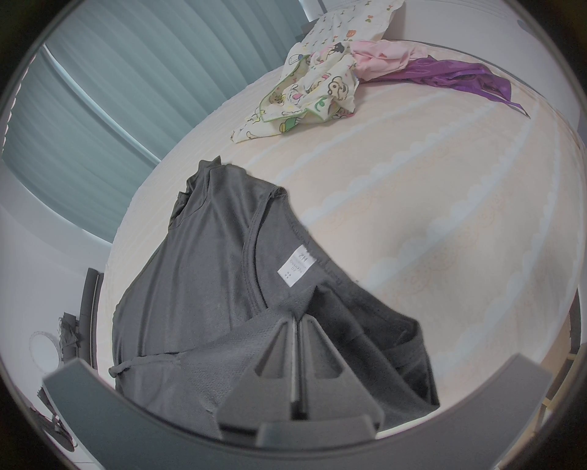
The scene depth at the spot at (168,179) is 47.7 cm.
The difference in camera distance, the spot at (342,145) minus the spot at (236,275), is 2.3 cm.
Relative to the camera, the spot at (369,192) sits at a depth of 13.4 cm.
Seen from the camera, the spot at (173,219) lies at a depth of 26.1 cm.
In this image, the depth of the spot at (194,185) is roughly 27.6 cm.
The scene depth at the spot at (396,217) is 11.5 cm.
